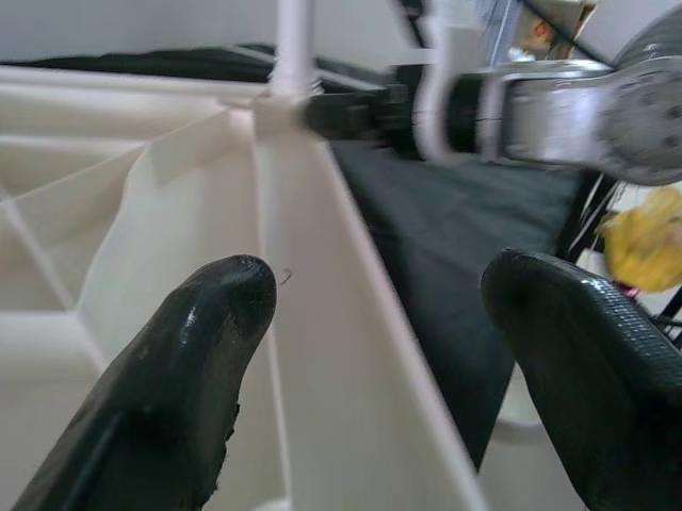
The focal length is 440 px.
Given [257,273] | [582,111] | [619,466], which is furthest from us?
[582,111]

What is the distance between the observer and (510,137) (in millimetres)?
234

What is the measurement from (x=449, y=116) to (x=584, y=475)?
0.676 ft

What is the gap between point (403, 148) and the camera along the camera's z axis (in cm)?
26.6

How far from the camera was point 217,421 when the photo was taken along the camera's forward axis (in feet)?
0.229

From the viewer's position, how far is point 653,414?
56 mm

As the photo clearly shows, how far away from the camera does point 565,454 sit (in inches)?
2.88

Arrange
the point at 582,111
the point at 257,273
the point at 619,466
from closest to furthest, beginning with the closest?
the point at 619,466
the point at 257,273
the point at 582,111

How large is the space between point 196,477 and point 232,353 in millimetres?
20

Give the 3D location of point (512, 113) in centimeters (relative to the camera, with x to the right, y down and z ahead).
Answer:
(8.6, -7.5, 23.0)

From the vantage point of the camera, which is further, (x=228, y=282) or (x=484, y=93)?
(x=484, y=93)

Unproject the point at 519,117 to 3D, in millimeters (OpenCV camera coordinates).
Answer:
(90, -72, 229)

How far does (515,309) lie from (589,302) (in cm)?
2.2

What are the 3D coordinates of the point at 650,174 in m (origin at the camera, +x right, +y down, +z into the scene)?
(0.147, -0.039, 0.212)

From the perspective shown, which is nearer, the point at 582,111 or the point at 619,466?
the point at 619,466

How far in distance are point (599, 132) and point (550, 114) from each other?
25mm

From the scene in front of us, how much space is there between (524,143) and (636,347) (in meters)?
0.193

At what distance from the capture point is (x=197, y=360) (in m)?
0.063

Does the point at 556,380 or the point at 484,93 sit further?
the point at 484,93

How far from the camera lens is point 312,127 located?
28.7 centimetres

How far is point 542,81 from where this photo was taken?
0.723 ft

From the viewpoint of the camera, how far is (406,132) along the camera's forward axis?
0.845 feet

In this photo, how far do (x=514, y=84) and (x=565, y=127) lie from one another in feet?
0.113
